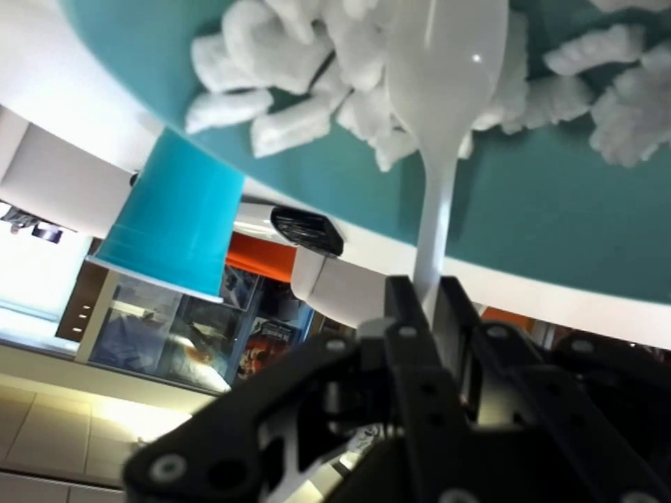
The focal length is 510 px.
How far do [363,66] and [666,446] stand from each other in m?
0.119

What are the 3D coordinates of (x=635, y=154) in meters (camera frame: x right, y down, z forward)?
(0.081, -0.026, 0.141)

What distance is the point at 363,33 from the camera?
0.146 m

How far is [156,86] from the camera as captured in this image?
0.460 ft

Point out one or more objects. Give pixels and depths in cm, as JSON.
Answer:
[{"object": "bowl", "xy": [548, 217], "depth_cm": 17.1}, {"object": "spoon", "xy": [446, 77], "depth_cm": 14.4}]

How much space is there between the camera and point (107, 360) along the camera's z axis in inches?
226.96

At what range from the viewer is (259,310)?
20.922 ft

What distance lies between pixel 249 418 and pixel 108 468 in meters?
5.081

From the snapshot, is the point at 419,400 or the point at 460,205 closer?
the point at 419,400

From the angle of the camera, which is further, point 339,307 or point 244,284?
point 244,284

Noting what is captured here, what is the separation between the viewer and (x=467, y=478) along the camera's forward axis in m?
0.074

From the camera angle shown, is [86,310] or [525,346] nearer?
[525,346]

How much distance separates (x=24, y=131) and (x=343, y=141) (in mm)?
1282

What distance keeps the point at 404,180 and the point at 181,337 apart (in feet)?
20.576

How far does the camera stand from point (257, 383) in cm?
10.6

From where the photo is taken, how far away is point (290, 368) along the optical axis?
111mm

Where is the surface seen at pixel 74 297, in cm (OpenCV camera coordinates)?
(-294.9, 51.7, 575.2)

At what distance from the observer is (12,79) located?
0.415 m
